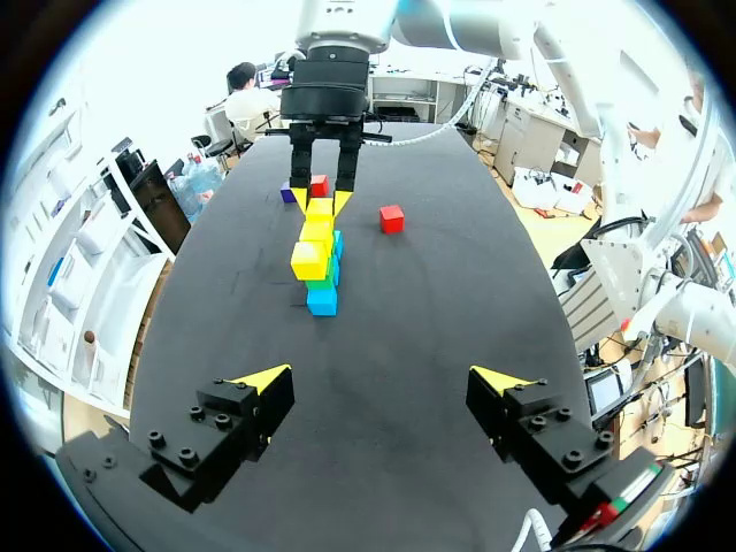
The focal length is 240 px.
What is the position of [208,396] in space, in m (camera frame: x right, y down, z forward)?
(-0.058, 0.039, 0.061)

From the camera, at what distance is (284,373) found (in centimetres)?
10.2

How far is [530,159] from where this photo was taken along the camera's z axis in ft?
5.050

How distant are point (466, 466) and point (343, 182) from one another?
1.112 ft

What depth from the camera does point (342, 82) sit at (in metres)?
0.159

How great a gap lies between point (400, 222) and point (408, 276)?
0.093m

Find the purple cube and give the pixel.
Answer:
(285, 193)

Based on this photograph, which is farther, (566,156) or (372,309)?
(566,156)

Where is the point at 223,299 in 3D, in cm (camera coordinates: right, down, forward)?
(-23.3, 2.6, 30.9)

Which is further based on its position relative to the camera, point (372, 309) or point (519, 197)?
point (519, 197)

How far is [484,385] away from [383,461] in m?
0.186

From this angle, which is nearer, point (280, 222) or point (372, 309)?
point (372, 309)

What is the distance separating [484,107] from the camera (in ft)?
6.055

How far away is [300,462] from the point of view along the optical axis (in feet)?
0.637

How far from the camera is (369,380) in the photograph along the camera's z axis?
0.251 m

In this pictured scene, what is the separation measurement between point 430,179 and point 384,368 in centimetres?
39.1

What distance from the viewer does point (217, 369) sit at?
0.249 meters

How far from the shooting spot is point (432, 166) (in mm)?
507
